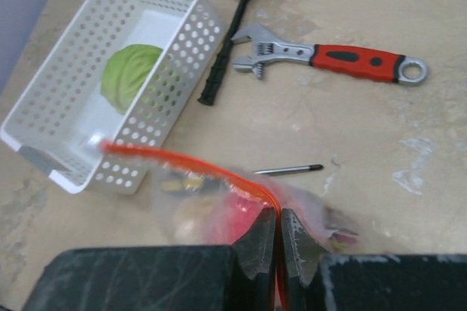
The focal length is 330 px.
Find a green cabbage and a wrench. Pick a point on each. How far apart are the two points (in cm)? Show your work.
Green cabbage: pixel (131, 61), depth ≈ 40.4 cm
Wrench: pixel (378, 65), depth ≈ 37.4 cm
Gap in the image plane ≈ 29.4 cm
Depth gap = 40.4 - 37.4 = 3.0 cm
Straight-line distance = √(gap in the image plane² + depth gap²) = √(29.4² + 3.0²) = 29.6 cm
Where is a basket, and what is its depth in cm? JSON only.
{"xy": [144, 7], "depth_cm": 55.5}
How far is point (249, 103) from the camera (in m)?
0.427
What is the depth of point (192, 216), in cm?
39.3
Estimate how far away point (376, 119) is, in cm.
36.2
